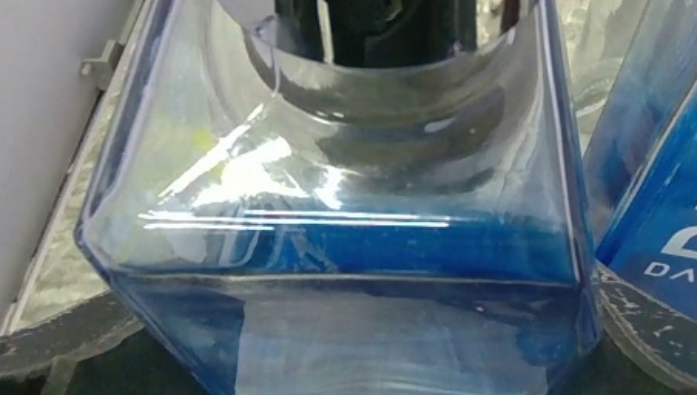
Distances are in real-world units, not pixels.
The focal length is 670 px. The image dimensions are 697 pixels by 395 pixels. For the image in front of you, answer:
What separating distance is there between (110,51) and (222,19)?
413 mm

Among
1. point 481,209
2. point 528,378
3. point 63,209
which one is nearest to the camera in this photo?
point 481,209

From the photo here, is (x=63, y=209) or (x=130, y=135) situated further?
(x=63, y=209)

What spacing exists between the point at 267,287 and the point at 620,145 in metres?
0.132

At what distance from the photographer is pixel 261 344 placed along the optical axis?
8.7 centimetres

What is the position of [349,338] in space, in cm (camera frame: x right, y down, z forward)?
(0.0, 1.8, 8.5)

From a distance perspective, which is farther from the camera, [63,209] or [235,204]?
[63,209]

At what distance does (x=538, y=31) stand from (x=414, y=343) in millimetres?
42

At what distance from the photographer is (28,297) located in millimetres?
373

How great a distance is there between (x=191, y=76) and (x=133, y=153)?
11 mm

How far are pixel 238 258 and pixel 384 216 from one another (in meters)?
0.016

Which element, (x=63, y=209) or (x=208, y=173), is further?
(x=63, y=209)

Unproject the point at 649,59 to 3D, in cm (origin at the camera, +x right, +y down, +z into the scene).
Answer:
(7.3, -3.4, 15.3)

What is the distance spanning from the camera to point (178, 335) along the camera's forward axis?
0.085 m

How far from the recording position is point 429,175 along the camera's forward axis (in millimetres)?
72

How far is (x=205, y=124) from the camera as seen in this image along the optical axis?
0.255 feet

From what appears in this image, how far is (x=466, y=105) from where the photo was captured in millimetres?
74

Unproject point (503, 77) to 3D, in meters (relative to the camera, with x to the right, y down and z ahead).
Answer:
(0.018, -0.014, 0.076)

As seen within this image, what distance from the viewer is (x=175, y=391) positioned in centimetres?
8.5

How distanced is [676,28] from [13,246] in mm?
367

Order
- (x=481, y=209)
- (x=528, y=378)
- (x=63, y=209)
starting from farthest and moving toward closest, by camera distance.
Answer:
(x=63, y=209)
(x=528, y=378)
(x=481, y=209)

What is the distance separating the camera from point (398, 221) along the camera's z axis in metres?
0.071

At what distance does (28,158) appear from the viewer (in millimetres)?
399
